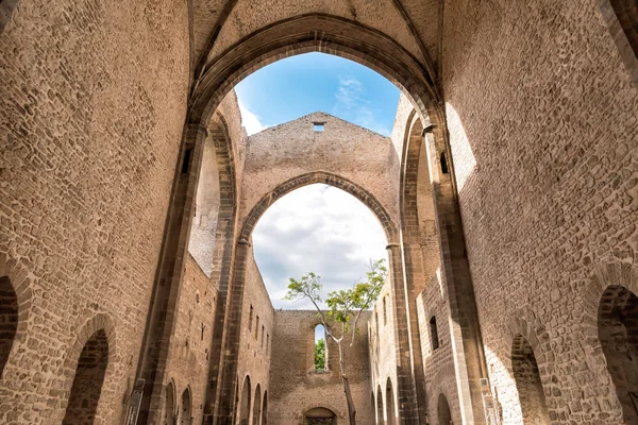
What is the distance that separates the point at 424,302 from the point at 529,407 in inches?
225

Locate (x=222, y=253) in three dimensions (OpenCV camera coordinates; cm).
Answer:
(-324, 138, 1422)

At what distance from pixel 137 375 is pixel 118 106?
456 centimetres

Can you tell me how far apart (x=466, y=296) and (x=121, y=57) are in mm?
7227

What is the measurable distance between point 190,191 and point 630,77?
25.3 ft

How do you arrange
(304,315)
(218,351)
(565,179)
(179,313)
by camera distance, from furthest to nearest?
(304,315), (218,351), (179,313), (565,179)

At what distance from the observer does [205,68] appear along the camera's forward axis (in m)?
10.3

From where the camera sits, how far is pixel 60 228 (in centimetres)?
493

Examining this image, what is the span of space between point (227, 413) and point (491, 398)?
8.08m

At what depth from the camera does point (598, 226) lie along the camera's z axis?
14.3 feet

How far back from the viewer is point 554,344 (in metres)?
5.16

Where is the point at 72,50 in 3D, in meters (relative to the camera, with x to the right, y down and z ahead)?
(-2.91, -1.91, 4.99)

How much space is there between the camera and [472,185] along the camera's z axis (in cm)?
812

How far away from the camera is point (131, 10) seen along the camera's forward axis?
6.46 m

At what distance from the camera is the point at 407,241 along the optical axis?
1414 centimetres

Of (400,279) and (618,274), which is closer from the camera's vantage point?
(618,274)

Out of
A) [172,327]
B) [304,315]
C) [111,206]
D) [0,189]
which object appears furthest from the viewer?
[304,315]

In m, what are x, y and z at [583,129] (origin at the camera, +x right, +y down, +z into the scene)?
(2.84, -0.90, 4.55)

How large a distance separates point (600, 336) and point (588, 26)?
3223 millimetres

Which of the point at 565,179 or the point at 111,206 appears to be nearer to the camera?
the point at 565,179

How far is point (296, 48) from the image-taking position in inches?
449

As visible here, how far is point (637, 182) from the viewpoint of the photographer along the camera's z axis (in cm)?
379

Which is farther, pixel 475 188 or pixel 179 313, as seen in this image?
pixel 179 313
